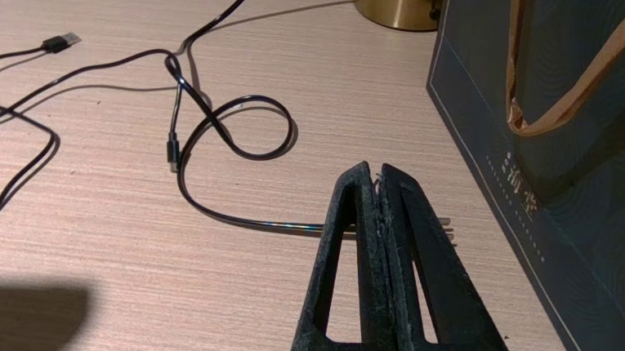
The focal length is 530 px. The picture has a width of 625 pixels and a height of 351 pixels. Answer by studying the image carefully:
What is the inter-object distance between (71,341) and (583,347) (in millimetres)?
275

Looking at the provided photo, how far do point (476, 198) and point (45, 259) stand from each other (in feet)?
0.921

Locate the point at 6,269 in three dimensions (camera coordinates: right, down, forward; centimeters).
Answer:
(-18.2, 5.7, 31.6)

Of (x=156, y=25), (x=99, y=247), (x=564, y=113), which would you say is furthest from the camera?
(x=156, y=25)

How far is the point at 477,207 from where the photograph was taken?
1.165 ft

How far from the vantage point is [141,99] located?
43.1 cm

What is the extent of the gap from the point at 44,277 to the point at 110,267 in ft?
0.124

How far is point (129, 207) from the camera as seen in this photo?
351 mm

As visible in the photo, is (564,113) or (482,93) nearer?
(564,113)

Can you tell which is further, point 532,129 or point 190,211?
point 190,211

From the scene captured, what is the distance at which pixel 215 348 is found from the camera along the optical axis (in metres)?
0.281

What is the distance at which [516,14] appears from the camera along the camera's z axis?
0.251 m

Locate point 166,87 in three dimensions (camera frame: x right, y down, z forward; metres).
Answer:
(-0.121, -0.072, 0.442)

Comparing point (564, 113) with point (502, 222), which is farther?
point (502, 222)

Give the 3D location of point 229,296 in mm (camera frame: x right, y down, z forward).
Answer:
(-48, 71, 304)

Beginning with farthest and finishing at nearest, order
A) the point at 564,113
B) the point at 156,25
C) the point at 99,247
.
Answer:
the point at 156,25 → the point at 99,247 → the point at 564,113

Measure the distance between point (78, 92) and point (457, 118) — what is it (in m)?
0.302

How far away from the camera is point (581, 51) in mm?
238

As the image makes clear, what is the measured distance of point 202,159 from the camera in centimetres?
38.3

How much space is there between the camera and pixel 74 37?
489mm

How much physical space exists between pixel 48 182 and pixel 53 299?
0.319 ft

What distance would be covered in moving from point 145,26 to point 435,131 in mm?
291

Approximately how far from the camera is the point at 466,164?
1.236 ft
